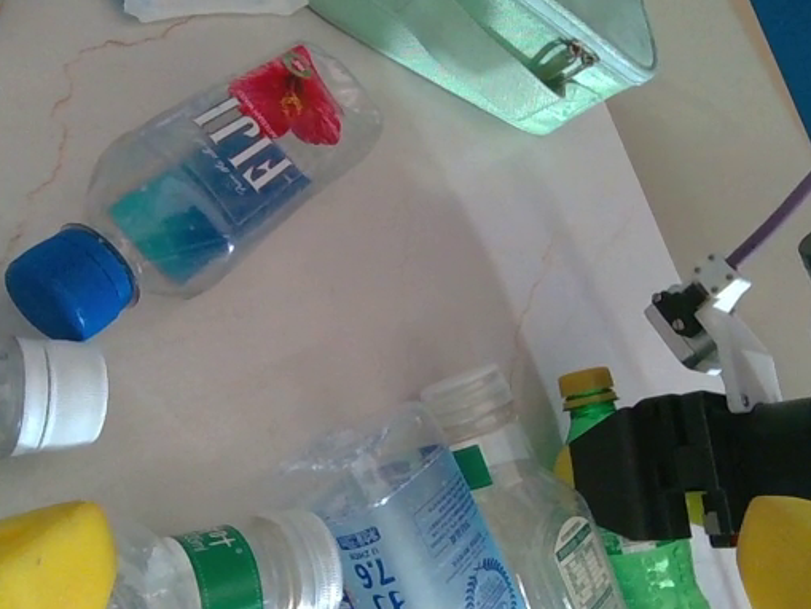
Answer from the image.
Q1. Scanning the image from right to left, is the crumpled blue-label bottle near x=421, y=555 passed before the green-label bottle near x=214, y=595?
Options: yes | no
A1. yes

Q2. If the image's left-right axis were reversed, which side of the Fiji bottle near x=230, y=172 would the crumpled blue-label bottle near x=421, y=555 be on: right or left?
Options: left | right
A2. left

